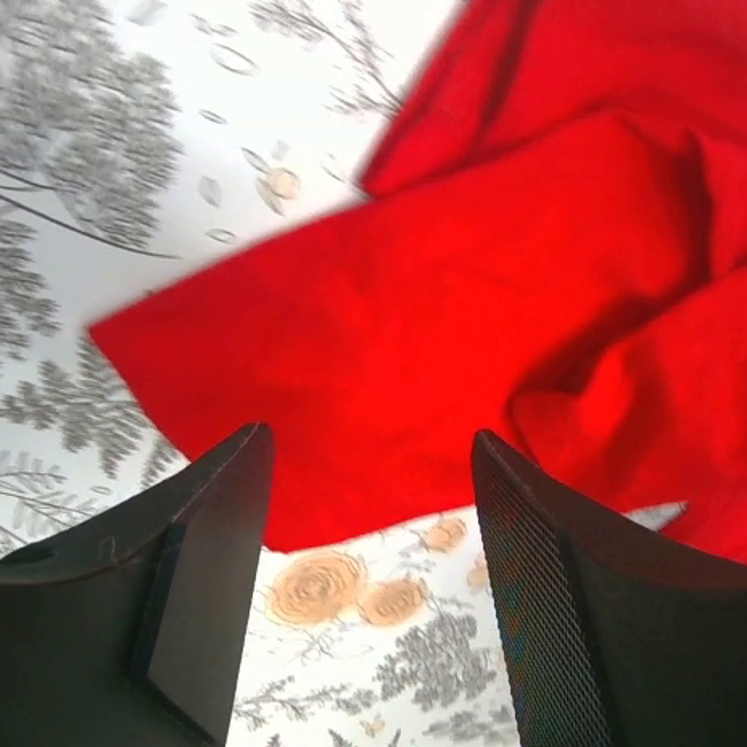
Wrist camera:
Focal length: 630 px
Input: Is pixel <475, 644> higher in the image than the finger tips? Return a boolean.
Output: false
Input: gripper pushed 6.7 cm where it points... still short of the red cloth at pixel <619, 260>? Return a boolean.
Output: true
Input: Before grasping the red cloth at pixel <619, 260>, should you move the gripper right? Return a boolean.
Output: true
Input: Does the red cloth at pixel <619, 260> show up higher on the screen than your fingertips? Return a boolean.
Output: true
